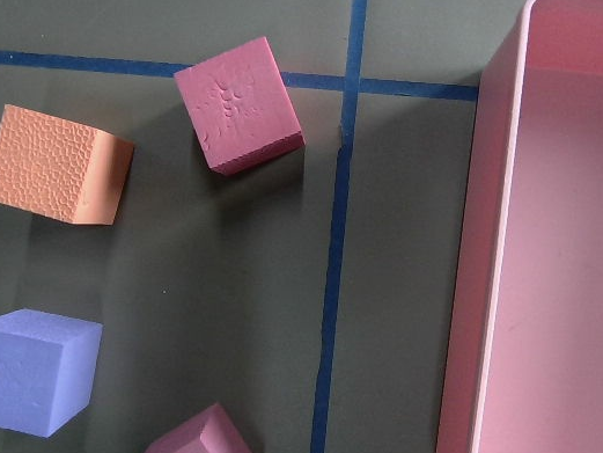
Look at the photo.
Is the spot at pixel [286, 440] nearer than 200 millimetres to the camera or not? No.
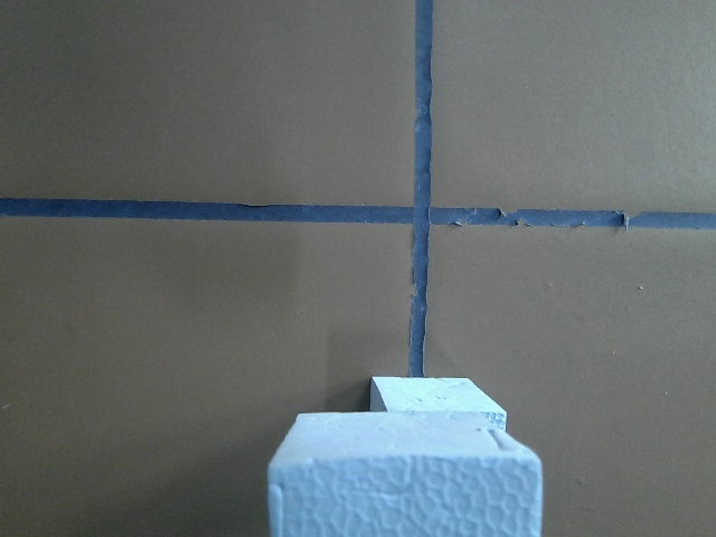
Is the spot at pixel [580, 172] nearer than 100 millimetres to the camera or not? No.
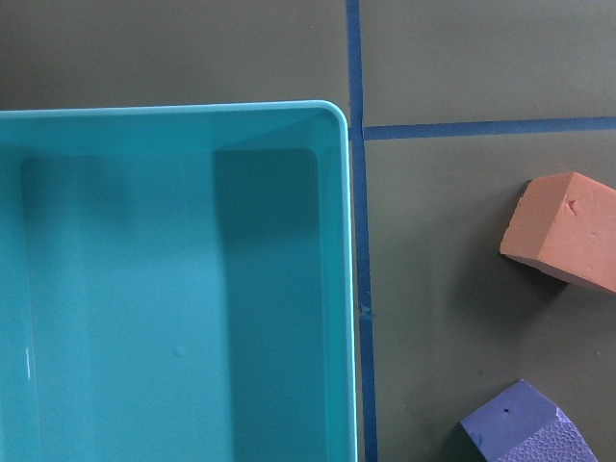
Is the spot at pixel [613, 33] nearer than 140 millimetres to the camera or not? No.
